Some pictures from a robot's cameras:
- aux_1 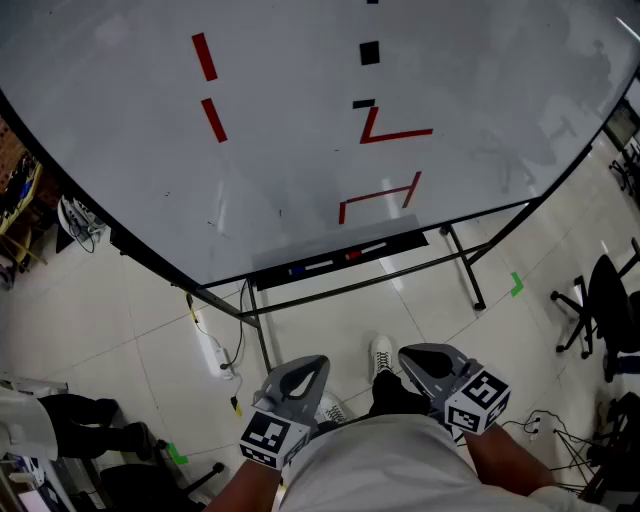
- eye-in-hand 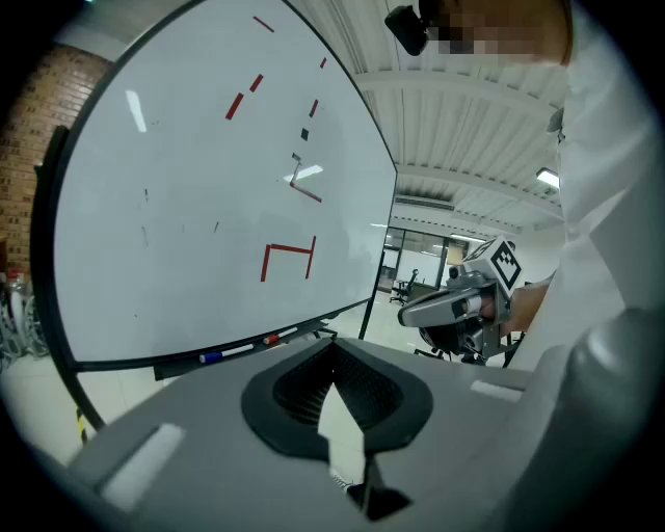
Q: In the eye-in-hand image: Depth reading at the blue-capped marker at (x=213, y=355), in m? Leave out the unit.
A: 0.226
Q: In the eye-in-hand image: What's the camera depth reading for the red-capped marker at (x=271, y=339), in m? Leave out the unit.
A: 0.347
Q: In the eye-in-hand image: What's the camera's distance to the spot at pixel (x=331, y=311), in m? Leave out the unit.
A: 0.605
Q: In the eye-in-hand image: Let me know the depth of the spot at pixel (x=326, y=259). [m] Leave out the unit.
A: 0.502
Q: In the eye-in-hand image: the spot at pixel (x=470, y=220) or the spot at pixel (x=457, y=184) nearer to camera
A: spot at pixel (x=457, y=184)
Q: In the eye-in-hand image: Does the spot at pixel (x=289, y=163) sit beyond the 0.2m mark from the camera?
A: yep
